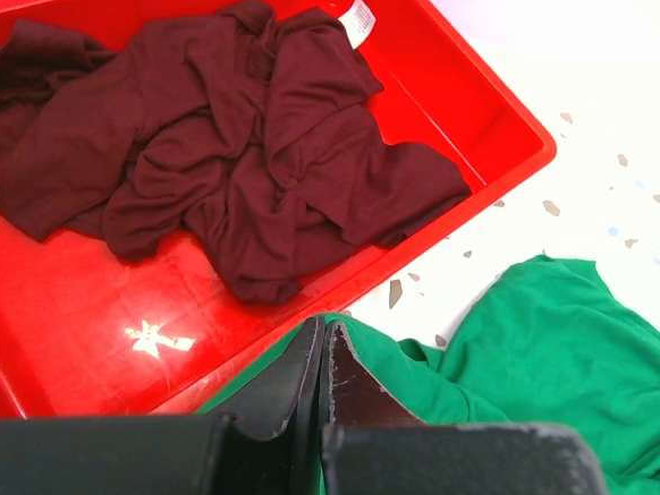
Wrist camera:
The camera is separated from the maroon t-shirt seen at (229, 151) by 13.0 inches.
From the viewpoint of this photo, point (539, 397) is 13.0 inches away.
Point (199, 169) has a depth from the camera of 12.7 inches.
